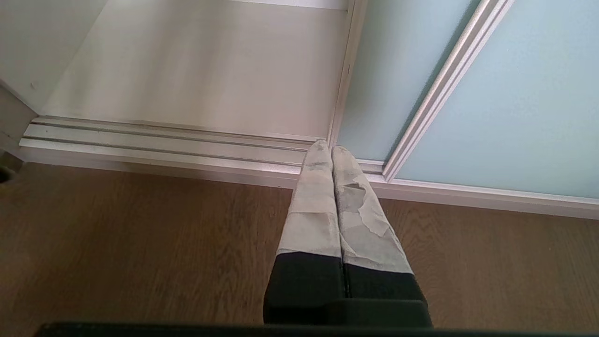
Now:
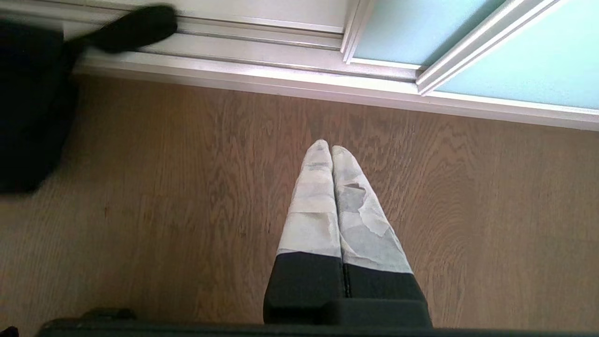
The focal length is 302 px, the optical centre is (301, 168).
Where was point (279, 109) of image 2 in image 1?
[279, 197]
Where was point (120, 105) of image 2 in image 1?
[152, 194]
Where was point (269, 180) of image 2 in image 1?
[269, 255]
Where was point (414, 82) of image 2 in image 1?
[381, 174]
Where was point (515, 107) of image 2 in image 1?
[459, 190]
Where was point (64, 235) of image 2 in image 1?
[79, 307]
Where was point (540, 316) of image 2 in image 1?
out of view
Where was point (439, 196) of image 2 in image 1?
[416, 268]
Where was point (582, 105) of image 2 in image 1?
[505, 186]
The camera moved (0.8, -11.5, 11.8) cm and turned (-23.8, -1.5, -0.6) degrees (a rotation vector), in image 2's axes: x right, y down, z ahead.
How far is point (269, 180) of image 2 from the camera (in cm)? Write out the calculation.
In image 1: (269, 255)
Lens distortion: small
Corrected for the turn = (269, 255) rotated by (23.8, 1.5, 0.6) degrees = (278, 127)
Shift in y = 127 - 180 = -53 px
Pixels from centre = 127 - 168 = -41 px
Depth = (focal length × move down - pixels from centre × move ahead) / shift = (302 × (-11.5) - (-41) × 11.8) / (-53) = (-3473 - (-483.8)) / (-53) = -2989.2 / (-53) = 56.4 cm
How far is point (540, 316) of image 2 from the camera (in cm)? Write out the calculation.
In image 1: out of view, so can't triangulate
Estimated depth ≈ 58.1 cm
